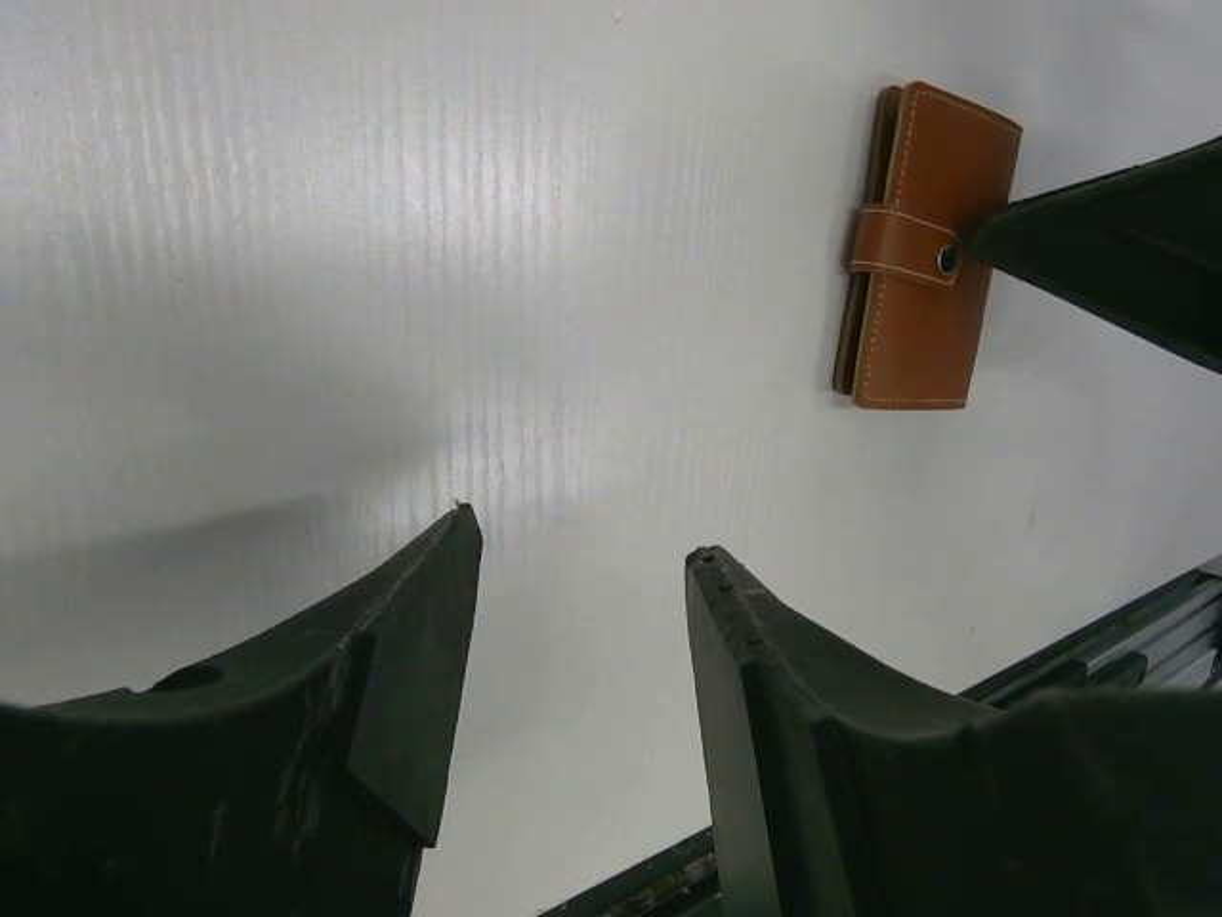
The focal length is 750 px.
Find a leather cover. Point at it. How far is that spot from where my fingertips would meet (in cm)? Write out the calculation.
Where the fingertips would meet: at (583, 562), depth ≈ 14.9 cm
Leather cover: at (944, 153), depth ≈ 24.4 cm
Forward = object depth − fingertip depth = 24.4 − 14.9 = 9.5 cm
Right of the fingertips ≈ 11.5 cm
Down from the fingertips ≈ -12.2 cm
Straight-line distance = √(forward² + right² + down²) = √(9.5² + 11.5² + (-12.2)²) = 19.3 cm
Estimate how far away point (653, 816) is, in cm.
25.6
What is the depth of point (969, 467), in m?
0.335
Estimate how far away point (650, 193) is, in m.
0.199
